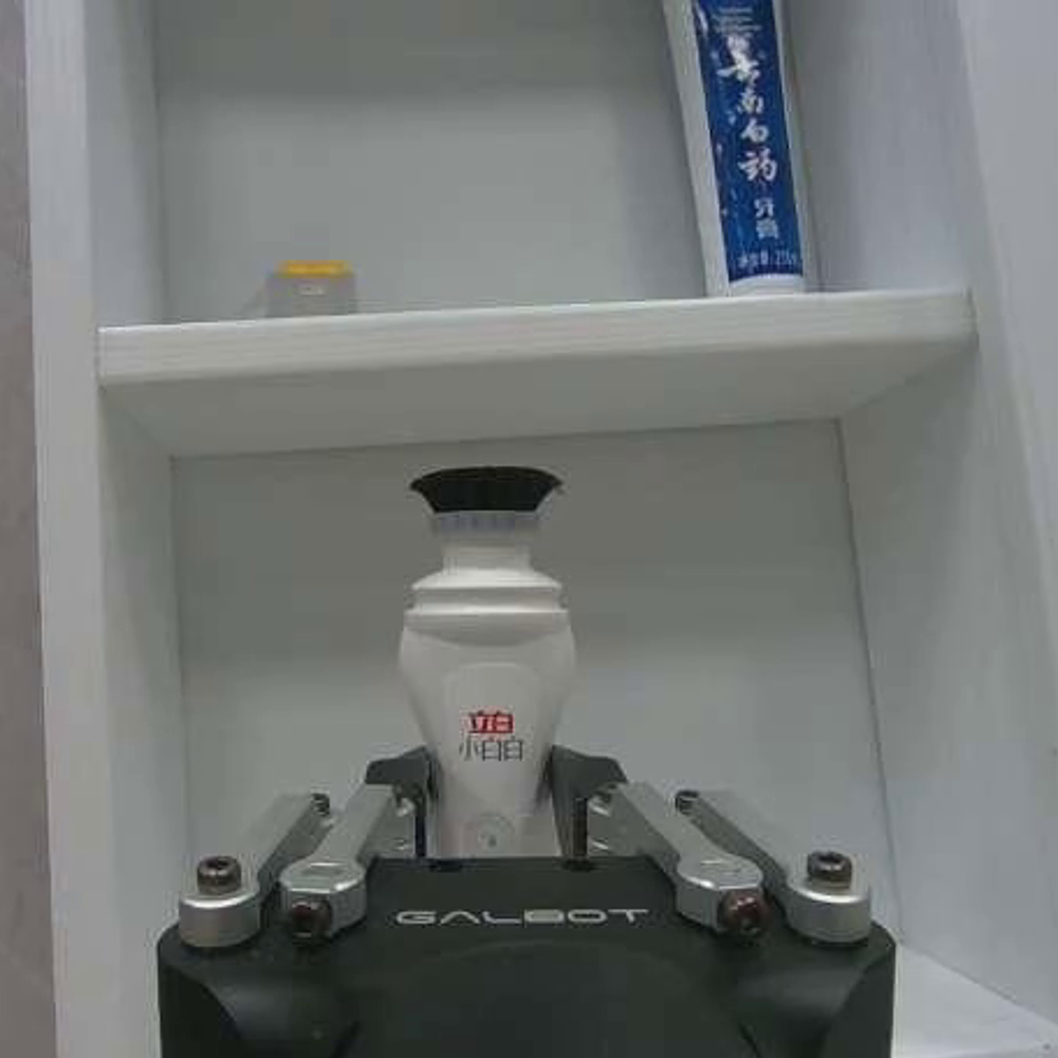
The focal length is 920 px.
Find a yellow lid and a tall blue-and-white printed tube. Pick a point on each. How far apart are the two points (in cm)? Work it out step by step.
Yellow lid: at (314, 267), depth ~ 32.6 cm
Tall blue-and-white printed tube: at (743, 140), depth ~ 32.4 cm
Difference in the image plane ~ 15.9 cm
Depth difference = 32.6 - 32.4 = 0.2 cm
Distance = sqrt(difference in the image plane**2 + depth difference**2) = sqrt(15.9**2 + 0.2**2) = 15.9 cm
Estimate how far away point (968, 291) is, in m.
0.273
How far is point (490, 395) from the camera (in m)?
0.300
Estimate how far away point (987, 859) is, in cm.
28.4
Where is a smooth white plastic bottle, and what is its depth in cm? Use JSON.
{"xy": [488, 699], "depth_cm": 20.9}
